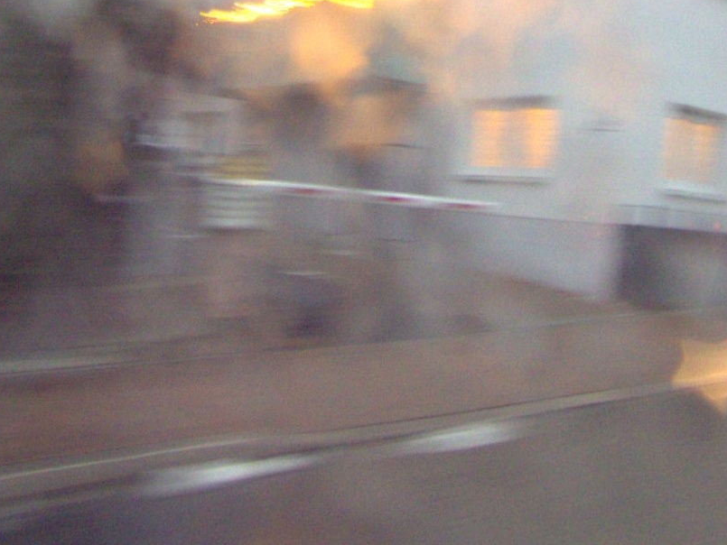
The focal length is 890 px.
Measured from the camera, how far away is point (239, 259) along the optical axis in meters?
7.81

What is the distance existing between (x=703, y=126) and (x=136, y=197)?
8722 millimetres

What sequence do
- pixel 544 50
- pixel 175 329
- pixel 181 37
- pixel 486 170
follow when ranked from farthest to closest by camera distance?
pixel 486 170, pixel 544 50, pixel 175 329, pixel 181 37

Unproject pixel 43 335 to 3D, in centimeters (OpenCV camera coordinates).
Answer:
(-240, 47, 648)

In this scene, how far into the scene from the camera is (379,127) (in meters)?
13.8

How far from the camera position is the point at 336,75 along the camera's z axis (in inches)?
549

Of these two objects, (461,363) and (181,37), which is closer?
(181,37)

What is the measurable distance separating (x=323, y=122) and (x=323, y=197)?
21.1ft

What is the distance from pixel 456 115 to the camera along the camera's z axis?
12.7 meters

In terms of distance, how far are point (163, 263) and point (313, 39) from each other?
6.75 meters

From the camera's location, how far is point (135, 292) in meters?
6.95

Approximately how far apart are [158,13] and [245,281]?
2583mm

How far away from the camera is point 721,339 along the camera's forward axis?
30.8ft

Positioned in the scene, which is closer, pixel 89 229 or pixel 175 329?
pixel 89 229

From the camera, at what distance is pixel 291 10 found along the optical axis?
13766 mm

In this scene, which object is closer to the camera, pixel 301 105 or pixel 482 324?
pixel 482 324

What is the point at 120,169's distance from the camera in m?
6.45

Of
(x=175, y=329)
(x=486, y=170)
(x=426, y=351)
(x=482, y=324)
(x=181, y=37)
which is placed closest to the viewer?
(x=181, y=37)

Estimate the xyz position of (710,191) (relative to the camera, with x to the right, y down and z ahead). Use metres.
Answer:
(4.48, -1.05, 12.48)

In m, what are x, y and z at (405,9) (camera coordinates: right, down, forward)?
(0.60, -3.67, 12.86)

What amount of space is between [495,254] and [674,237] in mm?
2176

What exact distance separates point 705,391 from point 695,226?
183 inches

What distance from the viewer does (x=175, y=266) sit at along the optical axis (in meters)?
7.69
